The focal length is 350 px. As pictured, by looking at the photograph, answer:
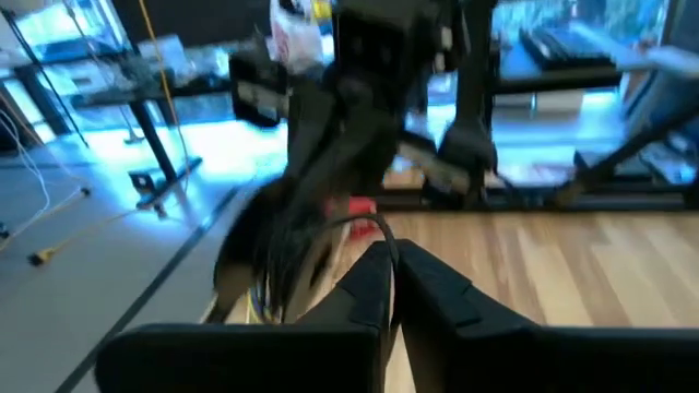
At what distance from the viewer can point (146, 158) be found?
3296mm

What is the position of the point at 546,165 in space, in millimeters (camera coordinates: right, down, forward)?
(400, -71, 724)

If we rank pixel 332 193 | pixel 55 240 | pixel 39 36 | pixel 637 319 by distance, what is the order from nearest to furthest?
pixel 332 193
pixel 637 319
pixel 55 240
pixel 39 36

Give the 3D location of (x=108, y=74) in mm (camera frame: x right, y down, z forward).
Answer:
(-1559, -799, 2232)

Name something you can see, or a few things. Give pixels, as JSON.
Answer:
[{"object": "wire", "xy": [390, 242]}]

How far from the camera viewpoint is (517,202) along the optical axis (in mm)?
623

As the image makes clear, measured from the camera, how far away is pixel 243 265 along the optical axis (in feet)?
0.525

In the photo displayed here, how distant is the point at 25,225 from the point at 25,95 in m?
1.800

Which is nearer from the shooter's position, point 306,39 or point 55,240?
point 306,39

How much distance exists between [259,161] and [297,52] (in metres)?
1.256

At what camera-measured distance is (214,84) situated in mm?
1953

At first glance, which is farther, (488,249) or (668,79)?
(668,79)

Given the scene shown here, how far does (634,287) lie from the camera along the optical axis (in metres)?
0.465

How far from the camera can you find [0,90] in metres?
3.314

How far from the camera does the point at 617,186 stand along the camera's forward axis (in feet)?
2.021

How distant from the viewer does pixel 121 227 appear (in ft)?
7.804

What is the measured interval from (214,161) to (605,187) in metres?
3.020

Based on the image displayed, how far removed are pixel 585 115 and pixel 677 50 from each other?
1.663 meters
